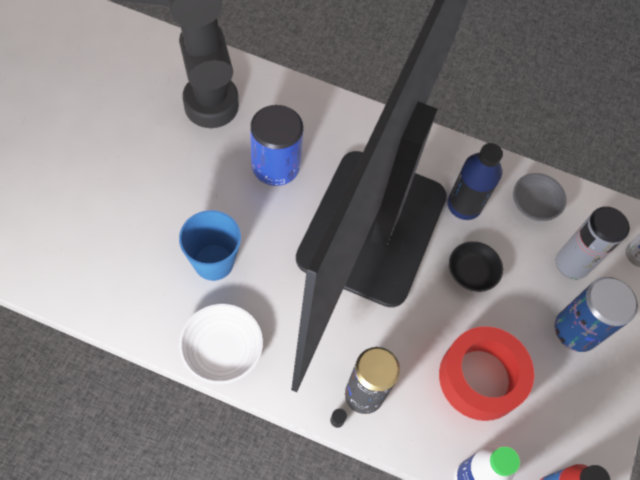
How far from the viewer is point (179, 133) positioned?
3.703ft

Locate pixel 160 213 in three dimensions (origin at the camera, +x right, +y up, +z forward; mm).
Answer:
(-233, 39, 1068)

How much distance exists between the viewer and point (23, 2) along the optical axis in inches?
47.95

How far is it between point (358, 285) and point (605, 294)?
1.063 ft

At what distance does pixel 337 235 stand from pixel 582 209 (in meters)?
0.668

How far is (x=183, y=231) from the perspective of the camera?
3.188ft

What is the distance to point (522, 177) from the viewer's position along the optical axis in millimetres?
1111

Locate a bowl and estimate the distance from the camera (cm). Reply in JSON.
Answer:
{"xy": [220, 344], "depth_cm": 98.5}

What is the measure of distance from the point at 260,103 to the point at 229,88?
5.9 centimetres

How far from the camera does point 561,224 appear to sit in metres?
1.105

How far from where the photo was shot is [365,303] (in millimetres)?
1029

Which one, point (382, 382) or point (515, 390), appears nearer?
point (382, 382)

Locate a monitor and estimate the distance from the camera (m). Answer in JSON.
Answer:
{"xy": [418, 218], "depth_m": 1.082}

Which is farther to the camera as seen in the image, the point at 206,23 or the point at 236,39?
the point at 236,39

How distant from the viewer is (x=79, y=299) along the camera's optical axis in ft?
3.292

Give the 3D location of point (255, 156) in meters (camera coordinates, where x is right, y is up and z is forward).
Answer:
(-0.092, 0.120, 1.049)

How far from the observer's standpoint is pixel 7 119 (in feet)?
3.670

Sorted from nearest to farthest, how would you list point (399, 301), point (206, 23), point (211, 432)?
1. point (206, 23)
2. point (399, 301)
3. point (211, 432)

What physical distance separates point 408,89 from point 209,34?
1.315 ft
